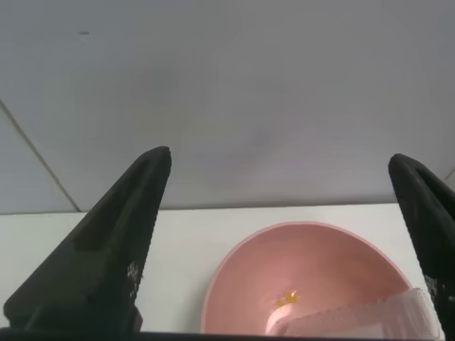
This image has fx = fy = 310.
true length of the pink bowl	13.1 cm
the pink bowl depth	26.6 cm
